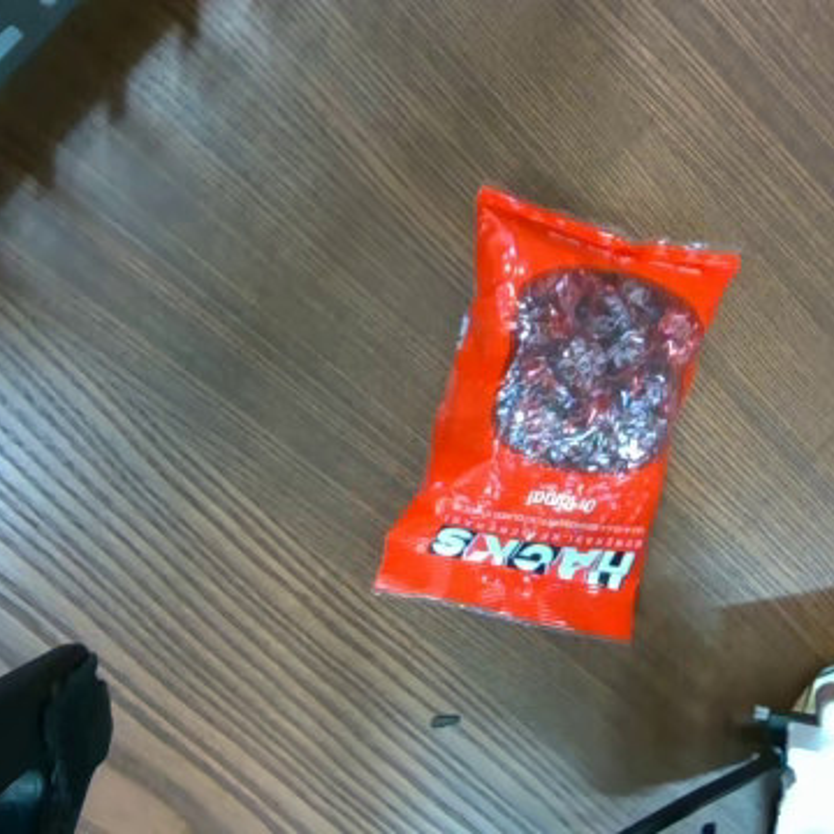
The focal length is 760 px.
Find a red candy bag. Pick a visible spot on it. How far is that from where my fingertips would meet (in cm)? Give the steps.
Where the fingertips would meet: pixel (476, 684), depth ≈ 9.5 cm
Red candy bag: pixel (515, 543), depth ≈ 29.9 cm
Forward = object depth − fingertip depth = 29.9 − 9.5 = 20.4 cm
Right of the fingertips ≈ 1.3 cm
Down from the fingertips ≈ 1.6 cm
Total distance = √(forward² + right² + down²) = √(20.4² + 1.3² + 1.6²) = 20.5 cm
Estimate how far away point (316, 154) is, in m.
0.28
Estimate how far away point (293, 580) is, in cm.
30.9
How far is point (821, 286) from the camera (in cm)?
32.8
